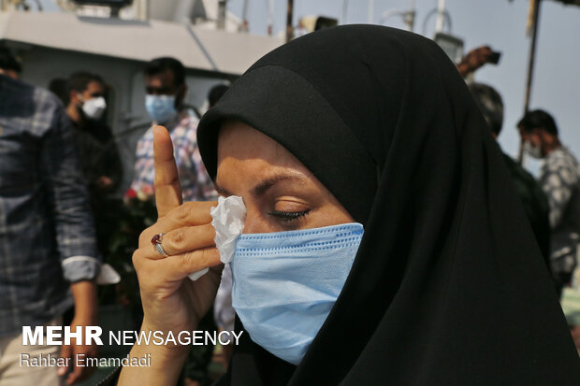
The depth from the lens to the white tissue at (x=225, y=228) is 83.4 cm.
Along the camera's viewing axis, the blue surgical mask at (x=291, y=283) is 84.6 cm out.
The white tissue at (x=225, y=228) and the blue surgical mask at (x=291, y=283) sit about 8.0 cm from each other.
